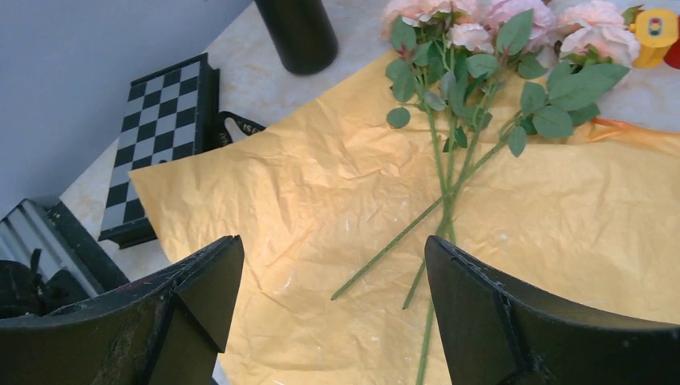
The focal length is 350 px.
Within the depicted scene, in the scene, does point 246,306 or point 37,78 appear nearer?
point 246,306

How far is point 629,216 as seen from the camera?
0.33 meters

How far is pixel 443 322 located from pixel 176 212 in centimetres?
38.8

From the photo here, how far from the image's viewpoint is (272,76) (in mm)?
582

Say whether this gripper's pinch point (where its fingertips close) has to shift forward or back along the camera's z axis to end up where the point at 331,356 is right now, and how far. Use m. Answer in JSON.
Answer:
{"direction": "forward", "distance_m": 0.203}

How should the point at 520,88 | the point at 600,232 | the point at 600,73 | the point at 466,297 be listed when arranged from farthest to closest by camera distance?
the point at 520,88 → the point at 600,73 → the point at 600,232 → the point at 466,297

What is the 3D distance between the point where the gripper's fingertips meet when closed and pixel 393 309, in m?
0.24

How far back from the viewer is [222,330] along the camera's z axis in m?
0.12

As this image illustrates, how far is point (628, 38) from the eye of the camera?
0.37 meters

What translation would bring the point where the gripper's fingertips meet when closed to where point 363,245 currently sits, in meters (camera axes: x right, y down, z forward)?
(0.031, 0.038, 0.247)

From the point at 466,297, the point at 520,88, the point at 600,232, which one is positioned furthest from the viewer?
the point at 520,88

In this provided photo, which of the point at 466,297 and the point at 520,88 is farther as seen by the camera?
the point at 520,88

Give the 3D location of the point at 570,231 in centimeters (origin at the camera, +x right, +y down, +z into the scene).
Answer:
(23.0, 3.6, 34.2)

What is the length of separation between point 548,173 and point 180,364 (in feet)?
1.27

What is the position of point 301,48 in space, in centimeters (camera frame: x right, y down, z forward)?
(-5.7, -21.7, 51.4)

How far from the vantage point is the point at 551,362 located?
0.06m

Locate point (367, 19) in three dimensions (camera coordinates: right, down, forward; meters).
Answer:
(0.047, -0.297, 0.586)

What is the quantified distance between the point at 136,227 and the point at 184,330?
43.1 cm

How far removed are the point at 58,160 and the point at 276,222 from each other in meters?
0.48

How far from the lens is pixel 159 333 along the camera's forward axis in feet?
0.27

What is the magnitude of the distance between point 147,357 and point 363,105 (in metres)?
0.45

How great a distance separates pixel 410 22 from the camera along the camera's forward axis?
46.4cm

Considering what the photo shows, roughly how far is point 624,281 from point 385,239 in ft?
0.74

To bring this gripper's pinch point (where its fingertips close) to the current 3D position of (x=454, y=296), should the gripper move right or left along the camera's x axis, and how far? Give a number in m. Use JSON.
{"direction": "right", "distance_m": 0.041}

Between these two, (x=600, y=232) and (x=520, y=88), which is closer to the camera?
(x=600, y=232)

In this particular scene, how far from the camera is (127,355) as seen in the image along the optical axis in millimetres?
69

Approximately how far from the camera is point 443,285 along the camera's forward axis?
124mm
